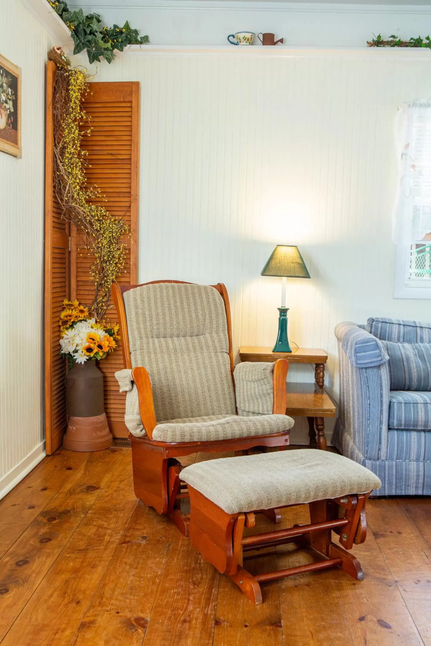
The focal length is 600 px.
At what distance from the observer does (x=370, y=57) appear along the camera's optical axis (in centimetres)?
358

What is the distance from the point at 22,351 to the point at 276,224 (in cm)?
168

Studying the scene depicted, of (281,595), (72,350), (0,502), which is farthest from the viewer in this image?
(72,350)

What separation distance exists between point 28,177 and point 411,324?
2.23 m

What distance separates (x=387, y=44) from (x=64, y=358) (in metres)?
2.69

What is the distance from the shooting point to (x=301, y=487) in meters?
1.95

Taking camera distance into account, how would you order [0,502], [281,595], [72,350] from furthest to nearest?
[72,350], [0,502], [281,595]

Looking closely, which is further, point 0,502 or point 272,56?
point 272,56

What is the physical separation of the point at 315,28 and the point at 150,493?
2836 mm

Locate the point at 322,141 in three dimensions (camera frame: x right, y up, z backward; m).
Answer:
(0.65, 1.10, -3.65)

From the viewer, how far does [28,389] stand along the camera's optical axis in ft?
10.4

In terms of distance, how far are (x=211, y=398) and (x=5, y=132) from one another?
1576 mm

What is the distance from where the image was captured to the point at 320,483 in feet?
6.50

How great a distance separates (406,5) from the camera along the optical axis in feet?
11.7

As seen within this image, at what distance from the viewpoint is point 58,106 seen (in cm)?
339

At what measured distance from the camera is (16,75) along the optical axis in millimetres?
2912

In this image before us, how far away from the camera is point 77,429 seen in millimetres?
3490

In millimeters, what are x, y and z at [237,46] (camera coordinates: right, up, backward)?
(129, 1635, -3557)

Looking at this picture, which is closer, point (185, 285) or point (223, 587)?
point (223, 587)

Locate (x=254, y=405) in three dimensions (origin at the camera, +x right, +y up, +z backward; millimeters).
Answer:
(182, -387, -2828)

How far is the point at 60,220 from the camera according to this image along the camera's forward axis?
3557 mm

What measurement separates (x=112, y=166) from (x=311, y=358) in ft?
5.53
